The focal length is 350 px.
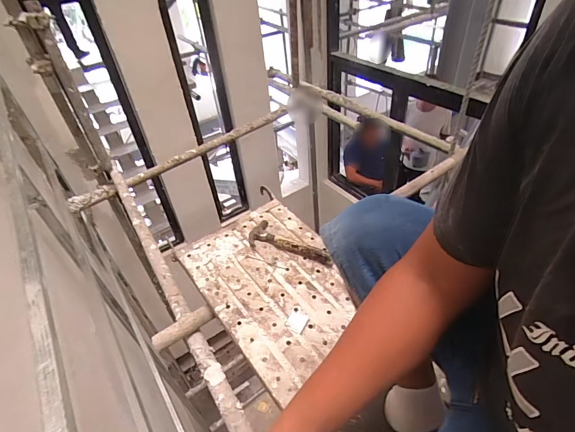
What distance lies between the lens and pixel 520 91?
0.241m

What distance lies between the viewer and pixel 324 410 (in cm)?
37.9

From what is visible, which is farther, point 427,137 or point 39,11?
point 427,137

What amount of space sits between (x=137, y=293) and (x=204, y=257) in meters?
1.778

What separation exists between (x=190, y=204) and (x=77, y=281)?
4.477 feet

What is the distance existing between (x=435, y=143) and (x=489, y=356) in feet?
4.586

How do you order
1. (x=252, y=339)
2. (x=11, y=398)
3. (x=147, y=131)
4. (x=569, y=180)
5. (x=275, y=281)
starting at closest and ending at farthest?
(x=569, y=180) → (x=11, y=398) → (x=252, y=339) → (x=275, y=281) → (x=147, y=131)

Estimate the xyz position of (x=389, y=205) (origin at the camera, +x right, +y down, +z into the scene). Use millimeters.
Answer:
(141, -14, 480)

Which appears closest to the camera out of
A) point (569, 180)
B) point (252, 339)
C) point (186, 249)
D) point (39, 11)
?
point (569, 180)

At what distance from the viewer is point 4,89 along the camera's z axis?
155.1 cm

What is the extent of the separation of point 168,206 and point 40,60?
4.069 feet

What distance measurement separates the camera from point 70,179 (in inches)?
76.57

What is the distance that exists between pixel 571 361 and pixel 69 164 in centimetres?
220.6

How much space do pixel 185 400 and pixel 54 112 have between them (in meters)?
2.016

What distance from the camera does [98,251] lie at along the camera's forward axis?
2.217 meters

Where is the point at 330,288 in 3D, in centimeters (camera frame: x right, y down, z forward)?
(12.1, 20.3, 96.6)

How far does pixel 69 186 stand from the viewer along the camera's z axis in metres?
1.957

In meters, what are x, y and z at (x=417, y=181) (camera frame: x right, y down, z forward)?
(0.506, -0.134, 1.349)

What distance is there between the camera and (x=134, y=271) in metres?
2.519

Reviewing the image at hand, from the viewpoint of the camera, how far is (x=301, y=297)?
0.945 m

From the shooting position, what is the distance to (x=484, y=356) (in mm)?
419

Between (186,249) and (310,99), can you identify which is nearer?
(186,249)
